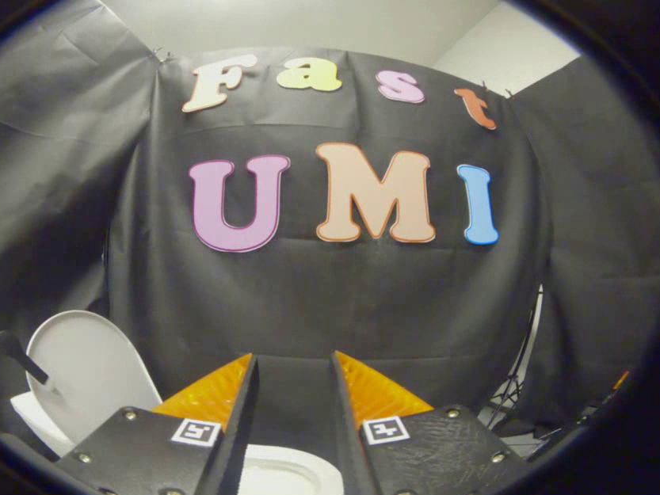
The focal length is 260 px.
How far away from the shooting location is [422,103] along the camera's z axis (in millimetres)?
800

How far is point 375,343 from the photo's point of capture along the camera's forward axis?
662mm

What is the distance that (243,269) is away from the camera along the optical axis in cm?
68.3

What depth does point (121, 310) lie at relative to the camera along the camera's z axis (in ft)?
1.792

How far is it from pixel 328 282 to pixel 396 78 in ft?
3.105

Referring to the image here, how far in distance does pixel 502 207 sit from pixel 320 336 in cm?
80.3

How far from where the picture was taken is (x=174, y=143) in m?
0.708

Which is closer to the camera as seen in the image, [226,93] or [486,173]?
[226,93]

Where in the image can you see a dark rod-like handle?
(22, 356)

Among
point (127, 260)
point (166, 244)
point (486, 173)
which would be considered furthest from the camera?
point (486, 173)

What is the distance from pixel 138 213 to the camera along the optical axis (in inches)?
25.21

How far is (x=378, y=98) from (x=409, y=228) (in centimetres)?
54.9

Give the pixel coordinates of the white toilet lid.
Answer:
(89, 371)

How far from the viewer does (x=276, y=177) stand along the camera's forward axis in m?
0.684

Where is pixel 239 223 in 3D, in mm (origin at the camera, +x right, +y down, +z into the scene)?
(-251, -78, 692)

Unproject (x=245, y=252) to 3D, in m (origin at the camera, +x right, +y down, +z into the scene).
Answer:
(-0.232, 0.014, 0.686)

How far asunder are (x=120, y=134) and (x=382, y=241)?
0.896 meters

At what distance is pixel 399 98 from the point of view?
786 millimetres

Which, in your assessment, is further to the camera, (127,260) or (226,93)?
(226,93)
